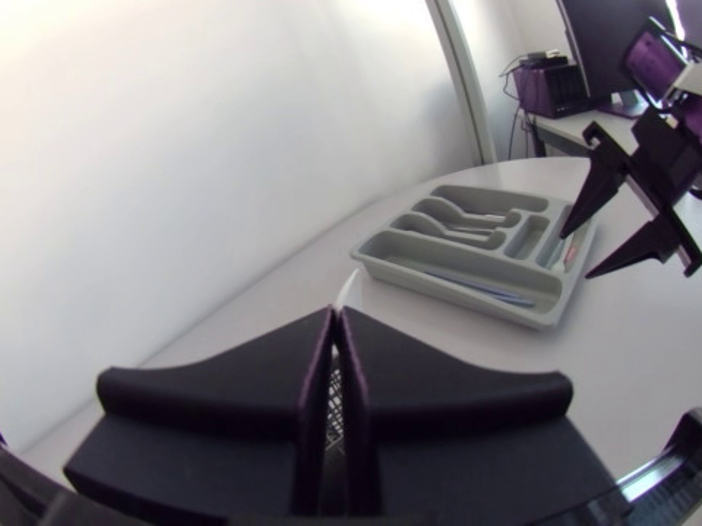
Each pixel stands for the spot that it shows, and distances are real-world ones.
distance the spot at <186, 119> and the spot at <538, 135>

126.8 centimeters

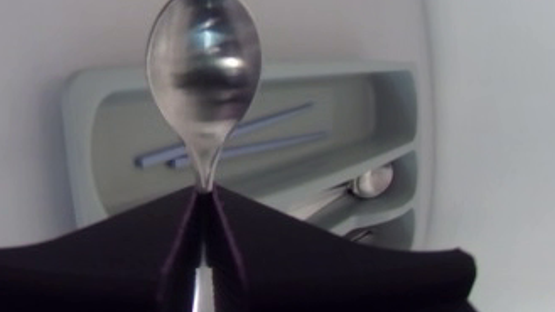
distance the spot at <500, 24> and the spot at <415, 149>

31.5 centimeters

